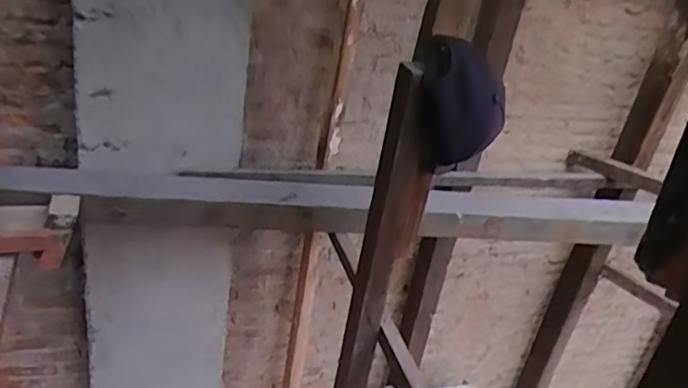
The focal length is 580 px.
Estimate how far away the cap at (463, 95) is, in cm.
95.5
